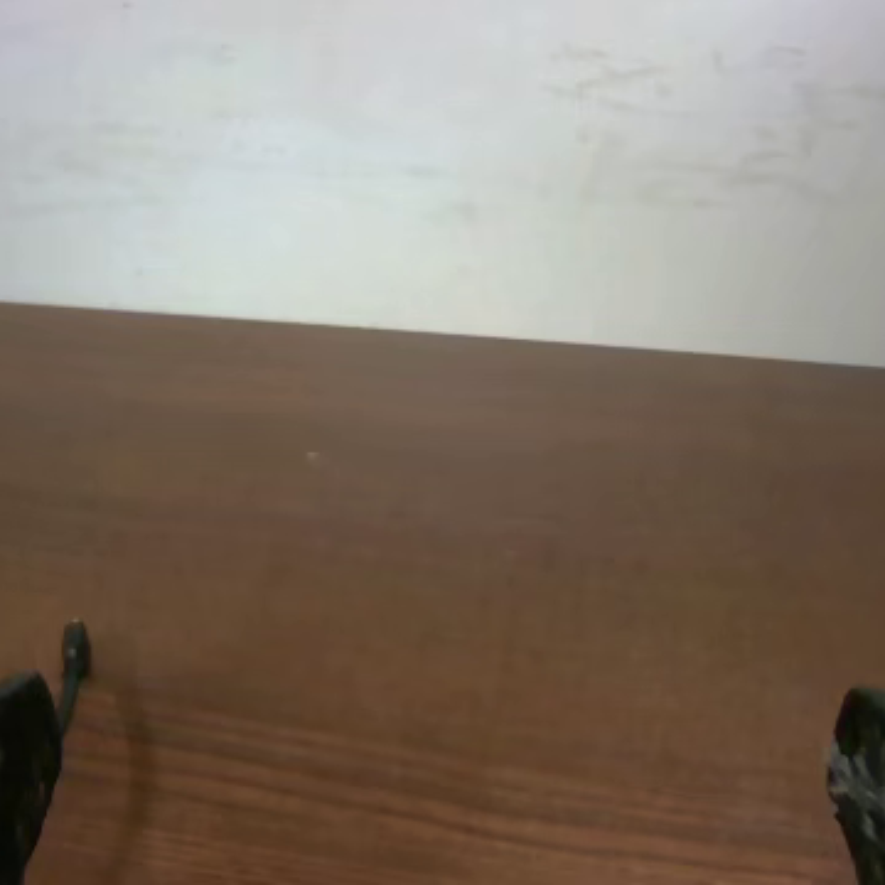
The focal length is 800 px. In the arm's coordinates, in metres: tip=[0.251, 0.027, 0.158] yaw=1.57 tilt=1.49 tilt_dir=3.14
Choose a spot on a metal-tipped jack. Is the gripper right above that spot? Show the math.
Metal-tipped jack: pixel (77, 640)
Going straight down, the gripper lands: below the picture
Error right in the picture ~ -0.156 m
Error up in the picture ~ 0.186 m
Picture right, in the arm's axes = (cos(yaw), sin(yaw)) = (cos(1.57), sin(1.57)) = (0.001, 1.000)
Picture up, in the arm's axes = (-sin(yaw), cos(yaw)) = (-1.000, 0.001)
Move = error right * picture right + error up * picture up = -0.156 * (0.001, 1.000) + 0.186 * (-1.000, 0.001) = (-0.186, -0.156) m
New position = tip + move = (0.251, 0.027) + (-0.186, -0.156) = (0.065, -0.129) m
Length of the move = sqrt((-0.186)**2 + (-0.156)**2) = 0.243 m
Lined up (within 0.02 m)? 0.243 >= 0.02, so no
